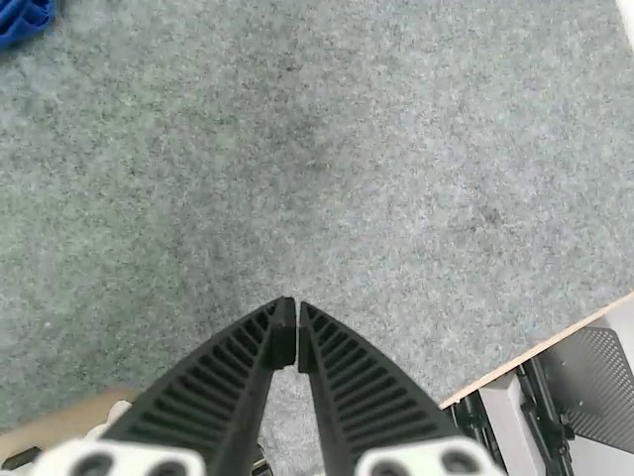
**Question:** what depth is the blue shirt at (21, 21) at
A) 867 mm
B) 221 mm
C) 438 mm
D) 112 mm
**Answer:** B)

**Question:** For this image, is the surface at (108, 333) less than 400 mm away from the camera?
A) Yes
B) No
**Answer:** A)

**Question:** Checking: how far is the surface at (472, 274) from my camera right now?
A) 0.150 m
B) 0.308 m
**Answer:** B)

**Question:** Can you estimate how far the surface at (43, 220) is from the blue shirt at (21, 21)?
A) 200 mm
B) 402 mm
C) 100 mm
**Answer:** C)

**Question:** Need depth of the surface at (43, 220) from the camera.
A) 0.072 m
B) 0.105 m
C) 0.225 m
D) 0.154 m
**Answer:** C)

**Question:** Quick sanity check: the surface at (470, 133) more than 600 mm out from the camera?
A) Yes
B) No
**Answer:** B)

